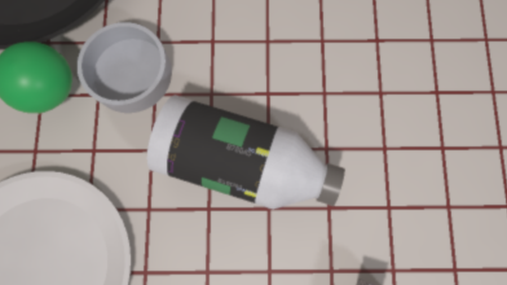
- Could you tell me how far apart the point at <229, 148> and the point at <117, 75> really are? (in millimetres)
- Approx. 141 mm.
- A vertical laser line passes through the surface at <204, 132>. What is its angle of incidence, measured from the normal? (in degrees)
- Approx. 9°.
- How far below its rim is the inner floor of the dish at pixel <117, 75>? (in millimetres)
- Approx. 24 mm.
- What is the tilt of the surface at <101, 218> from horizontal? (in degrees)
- Approx. 26°.
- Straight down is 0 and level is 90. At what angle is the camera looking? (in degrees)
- Approx. 11°.
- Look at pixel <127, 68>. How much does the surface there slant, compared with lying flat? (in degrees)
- Approx. 0°.
